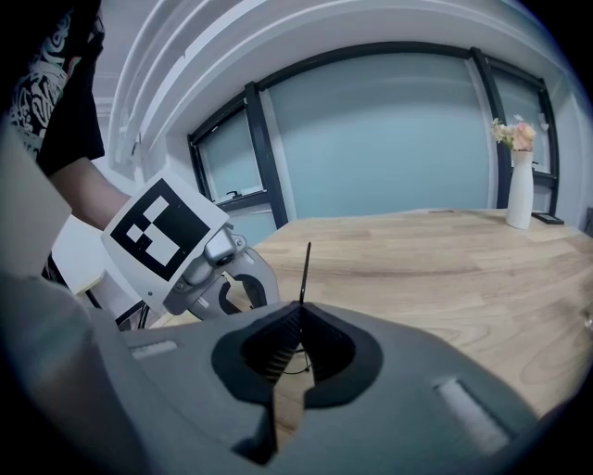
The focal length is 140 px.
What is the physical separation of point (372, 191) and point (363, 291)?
0.852 m

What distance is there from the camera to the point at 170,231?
3.08 inches

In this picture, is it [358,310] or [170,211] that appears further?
[358,310]

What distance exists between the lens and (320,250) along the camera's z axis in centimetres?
37.7

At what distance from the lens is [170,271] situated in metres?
0.078

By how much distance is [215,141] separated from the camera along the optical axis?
114.4 cm

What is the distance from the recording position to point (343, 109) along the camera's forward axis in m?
0.713

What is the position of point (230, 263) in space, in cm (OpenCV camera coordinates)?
(-6.9, 2.9, 13.4)

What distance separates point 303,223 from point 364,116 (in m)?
0.807

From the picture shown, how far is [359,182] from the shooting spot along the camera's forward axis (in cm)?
86.6

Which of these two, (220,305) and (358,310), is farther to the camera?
(358,310)

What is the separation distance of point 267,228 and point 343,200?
0.718 metres

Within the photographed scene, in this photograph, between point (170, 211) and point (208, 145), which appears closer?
point (170, 211)

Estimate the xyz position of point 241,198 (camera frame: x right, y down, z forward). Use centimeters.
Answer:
(-53.1, -34.3, 124.4)

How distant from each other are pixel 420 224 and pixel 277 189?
3.008ft

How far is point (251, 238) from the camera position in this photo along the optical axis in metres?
1.423

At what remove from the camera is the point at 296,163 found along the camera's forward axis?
97.6 cm
